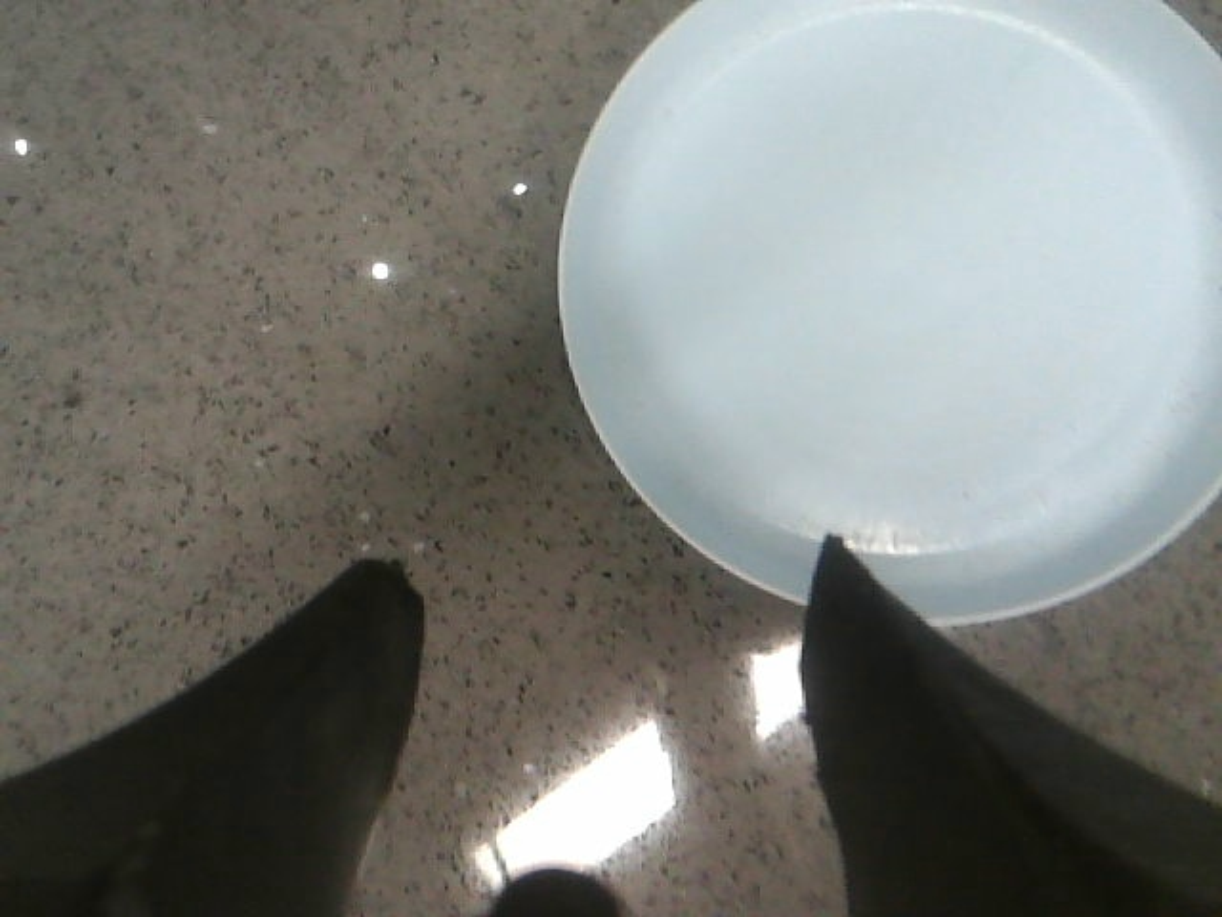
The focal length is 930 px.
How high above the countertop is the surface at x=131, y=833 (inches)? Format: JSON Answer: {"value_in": 7.8}
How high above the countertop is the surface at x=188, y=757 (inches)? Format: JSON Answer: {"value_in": 7.4}
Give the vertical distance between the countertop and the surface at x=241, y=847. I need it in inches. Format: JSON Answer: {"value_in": 7.3}
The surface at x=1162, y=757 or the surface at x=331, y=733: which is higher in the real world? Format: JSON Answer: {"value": "surface at x=331, y=733"}
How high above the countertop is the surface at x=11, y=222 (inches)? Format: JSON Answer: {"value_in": 0.0}
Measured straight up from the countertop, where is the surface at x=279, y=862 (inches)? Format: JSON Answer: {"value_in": 7.0}
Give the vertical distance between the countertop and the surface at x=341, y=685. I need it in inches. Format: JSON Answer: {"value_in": 6.6}
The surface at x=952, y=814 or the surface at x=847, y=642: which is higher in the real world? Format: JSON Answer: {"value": "surface at x=952, y=814"}
